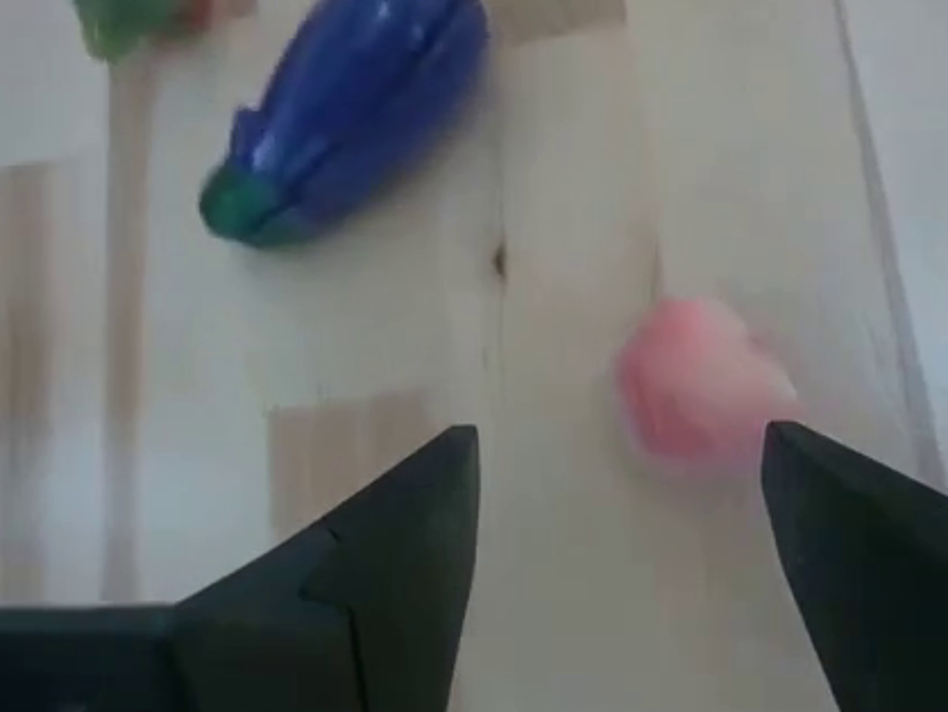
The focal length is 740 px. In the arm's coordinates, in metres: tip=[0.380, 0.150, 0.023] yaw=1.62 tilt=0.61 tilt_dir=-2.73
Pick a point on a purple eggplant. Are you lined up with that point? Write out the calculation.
Purple eggplant: at (350, 94)
Spot straight below the gripper: (645, 453)
Offset right in the picture: about -0.054 m
Offset up in the picture: about 0.068 m
Picture right, in the arm's axes = (cos(yaw), sin(yaw)) = (cos(1.62), sin(1.62)) = (-0.049, 0.999)
Picture up, in the arm's axes = (-sin(yaw), cos(yaw)) = (-0.999, -0.049)
Move = offset right * picture right + offset up * picture up = -0.054 * (-0.049, 0.999) + 0.068 * (-0.999, -0.049) = (-0.065, -0.057) m
Target = tip + move = (0.380, 0.150) + (-0.065, -0.057) = (0.315, 0.093) m
Distance to move = sqrt((-0.065)^2 + (-0.057)^2) = 0.086 m
Lined up (within 0.02 m)? 0.086 >= 0.02, so no
